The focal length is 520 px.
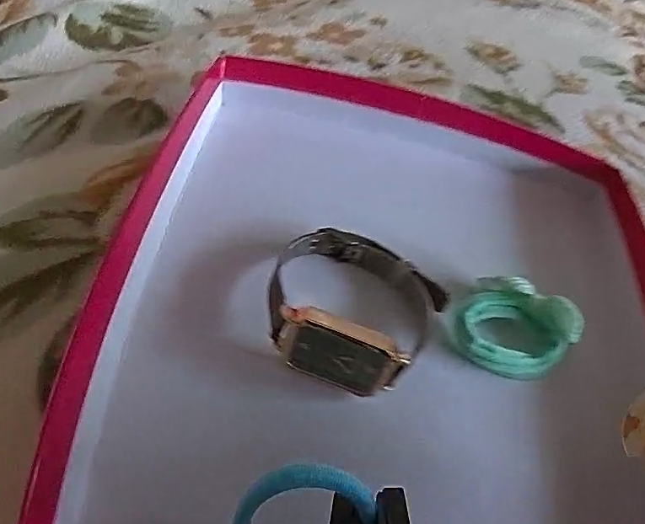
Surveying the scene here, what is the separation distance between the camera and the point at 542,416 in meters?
0.172

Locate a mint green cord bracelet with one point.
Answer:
(505, 323)

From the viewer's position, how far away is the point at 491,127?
249 millimetres

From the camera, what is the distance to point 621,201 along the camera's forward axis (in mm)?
241

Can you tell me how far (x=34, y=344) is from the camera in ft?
0.510

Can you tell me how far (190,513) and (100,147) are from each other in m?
0.173

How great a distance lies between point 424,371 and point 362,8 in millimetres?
274

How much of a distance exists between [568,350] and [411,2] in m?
0.285

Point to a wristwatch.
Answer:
(346, 320)

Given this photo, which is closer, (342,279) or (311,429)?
(311,429)

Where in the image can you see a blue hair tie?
[272, 521]

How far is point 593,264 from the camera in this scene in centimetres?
22.8

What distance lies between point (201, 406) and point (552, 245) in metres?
0.173

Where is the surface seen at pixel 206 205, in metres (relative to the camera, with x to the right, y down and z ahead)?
(-0.047, -0.024, 0.207)

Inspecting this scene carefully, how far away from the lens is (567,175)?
25.7 centimetres

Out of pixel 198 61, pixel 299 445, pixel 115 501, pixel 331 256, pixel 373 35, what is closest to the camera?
pixel 115 501

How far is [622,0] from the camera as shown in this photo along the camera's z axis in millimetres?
432

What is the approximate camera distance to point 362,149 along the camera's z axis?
24.4cm

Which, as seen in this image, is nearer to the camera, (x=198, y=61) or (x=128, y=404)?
(x=128, y=404)

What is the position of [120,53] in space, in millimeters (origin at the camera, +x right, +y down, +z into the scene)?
(-123, -133, 287)
